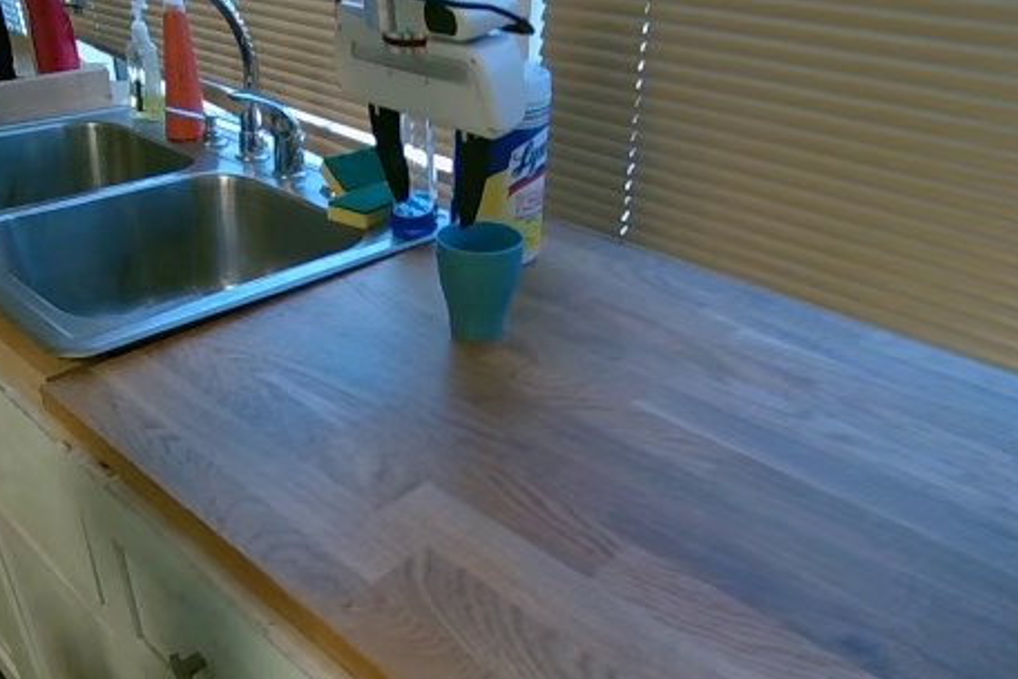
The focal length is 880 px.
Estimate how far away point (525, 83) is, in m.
0.686
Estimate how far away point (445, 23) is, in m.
0.651
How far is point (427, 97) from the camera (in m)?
0.725
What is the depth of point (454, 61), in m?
0.687
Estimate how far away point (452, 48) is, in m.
0.666
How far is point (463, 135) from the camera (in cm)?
72.7
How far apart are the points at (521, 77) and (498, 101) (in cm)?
2.9
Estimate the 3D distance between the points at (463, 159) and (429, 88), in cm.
6.4
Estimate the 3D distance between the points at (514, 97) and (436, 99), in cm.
7.2
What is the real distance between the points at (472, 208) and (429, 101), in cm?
10.0
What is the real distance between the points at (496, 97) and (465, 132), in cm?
6.0
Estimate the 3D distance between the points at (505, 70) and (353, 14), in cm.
16.2
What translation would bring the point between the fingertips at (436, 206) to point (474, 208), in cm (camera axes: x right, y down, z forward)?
3.3, 1.0, -3.7
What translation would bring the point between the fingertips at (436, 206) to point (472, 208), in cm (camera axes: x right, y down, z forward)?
3.1, 1.0, -4.0
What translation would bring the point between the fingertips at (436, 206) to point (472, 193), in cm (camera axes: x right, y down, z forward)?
3.1, 0.0, -5.3
